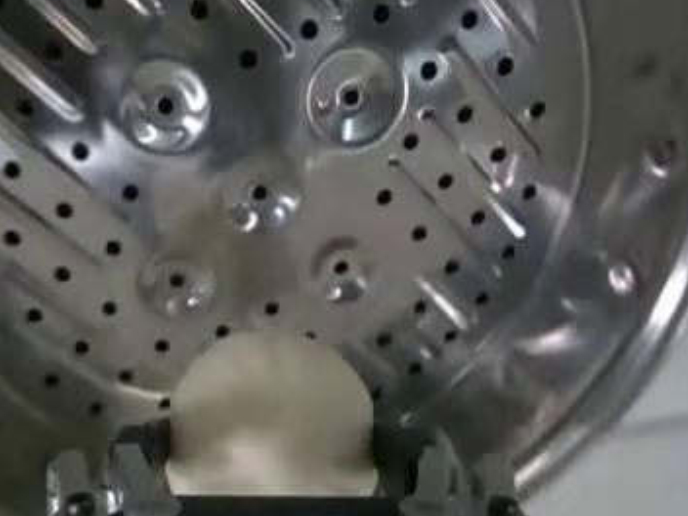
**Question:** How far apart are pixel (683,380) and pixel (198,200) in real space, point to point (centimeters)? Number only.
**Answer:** 47.8

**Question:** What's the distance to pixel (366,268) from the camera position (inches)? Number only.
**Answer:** 11.9

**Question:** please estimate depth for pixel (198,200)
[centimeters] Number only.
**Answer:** 26.8

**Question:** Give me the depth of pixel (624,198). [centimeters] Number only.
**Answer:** 28.6

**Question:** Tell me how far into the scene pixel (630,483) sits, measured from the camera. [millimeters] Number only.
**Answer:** 534

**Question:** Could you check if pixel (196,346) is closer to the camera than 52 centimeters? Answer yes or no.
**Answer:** yes

